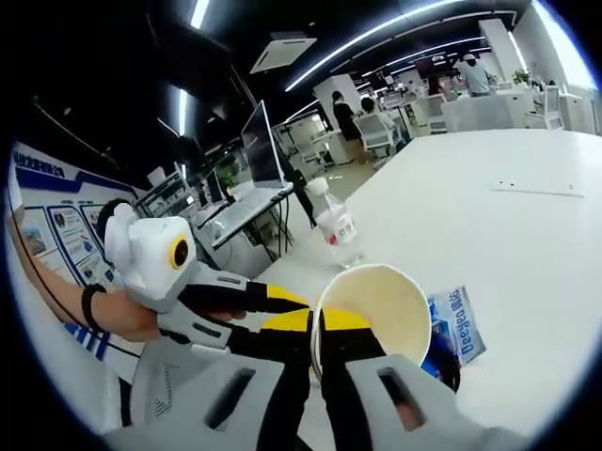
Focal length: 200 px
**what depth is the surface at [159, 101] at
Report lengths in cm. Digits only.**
222.4

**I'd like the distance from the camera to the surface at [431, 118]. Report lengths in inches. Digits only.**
79.8

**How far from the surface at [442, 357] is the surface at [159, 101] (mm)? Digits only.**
4076

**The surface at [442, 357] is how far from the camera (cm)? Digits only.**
13.1

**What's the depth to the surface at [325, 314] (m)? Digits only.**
0.091

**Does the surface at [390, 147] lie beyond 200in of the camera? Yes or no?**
No

